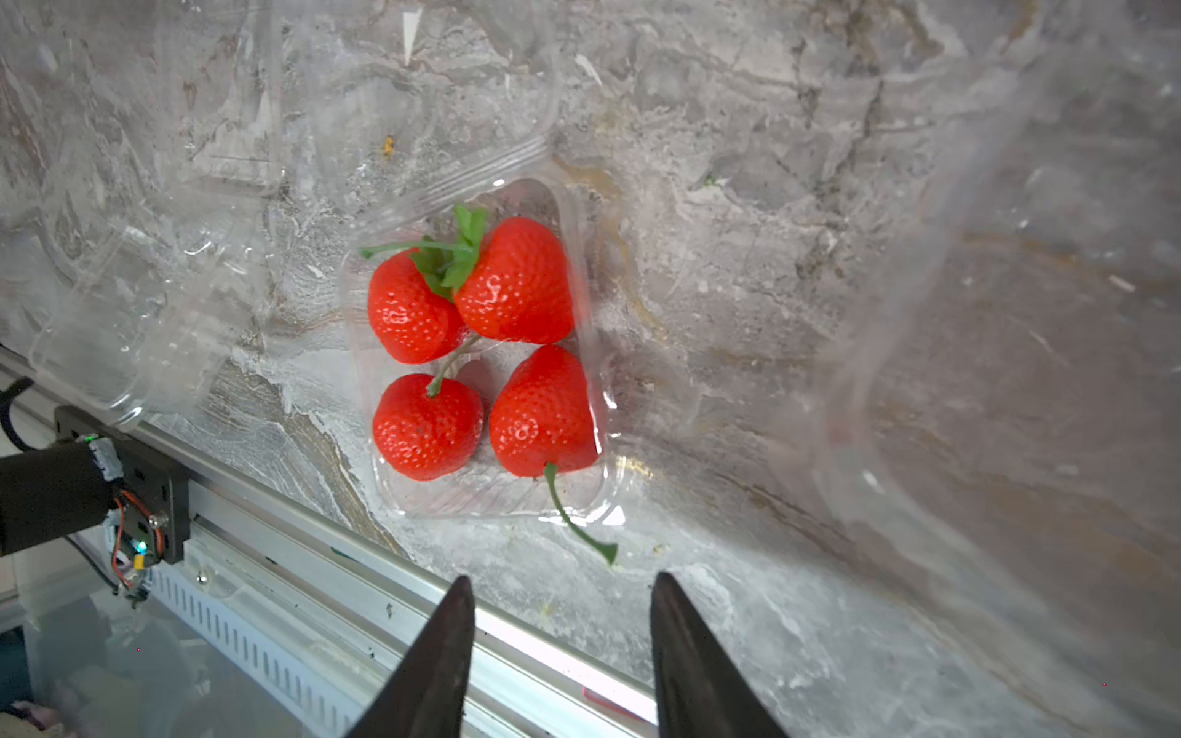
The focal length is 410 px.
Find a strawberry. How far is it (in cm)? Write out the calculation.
Position in the image: (518, 280)
Opposite edges: (478, 260), (574, 317)
Span in the image = sqrt((574 - 478)^2 + (317 - 260)^2) = 112 px
Actual span: about 3.5 cm
Distance from the camera = focal length * actual span / span in the image = 410 * 3.5 / 112 = 12.8 cm
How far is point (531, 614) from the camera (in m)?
0.177
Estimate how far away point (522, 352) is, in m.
0.165
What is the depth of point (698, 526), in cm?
14.3
